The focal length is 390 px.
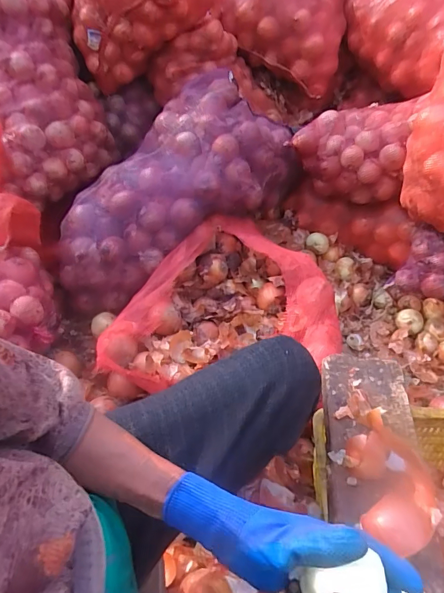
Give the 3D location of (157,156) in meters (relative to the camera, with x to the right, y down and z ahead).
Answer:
(-0.191, -0.418, 1.174)

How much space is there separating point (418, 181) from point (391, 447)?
63.0cm

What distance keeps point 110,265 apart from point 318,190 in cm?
67.2

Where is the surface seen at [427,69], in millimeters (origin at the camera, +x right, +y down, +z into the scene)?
(809, -891, 1547)

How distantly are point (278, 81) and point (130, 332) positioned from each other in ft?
5.389

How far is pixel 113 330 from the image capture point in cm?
87.3

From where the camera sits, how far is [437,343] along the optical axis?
102.9 centimetres

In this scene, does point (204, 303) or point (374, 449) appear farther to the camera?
point (204, 303)

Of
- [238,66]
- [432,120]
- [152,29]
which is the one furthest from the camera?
[238,66]

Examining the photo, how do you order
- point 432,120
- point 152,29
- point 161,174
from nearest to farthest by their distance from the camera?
point 432,120, point 161,174, point 152,29

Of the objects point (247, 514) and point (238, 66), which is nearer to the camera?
point (247, 514)

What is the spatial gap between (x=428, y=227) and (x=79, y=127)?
1048 millimetres

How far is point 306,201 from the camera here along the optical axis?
1268mm

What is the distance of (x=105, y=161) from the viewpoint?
1.330 m

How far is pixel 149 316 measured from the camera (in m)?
0.918

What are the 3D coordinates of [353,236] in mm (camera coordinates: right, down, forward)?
(419, -190, 1257)

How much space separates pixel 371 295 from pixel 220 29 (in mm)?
1166

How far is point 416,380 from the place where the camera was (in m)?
0.979

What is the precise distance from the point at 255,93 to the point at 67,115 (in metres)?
1.119

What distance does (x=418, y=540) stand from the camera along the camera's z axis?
43.6cm

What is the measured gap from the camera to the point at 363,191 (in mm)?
1148

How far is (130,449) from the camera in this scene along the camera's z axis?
0.391m

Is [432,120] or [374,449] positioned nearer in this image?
[374,449]
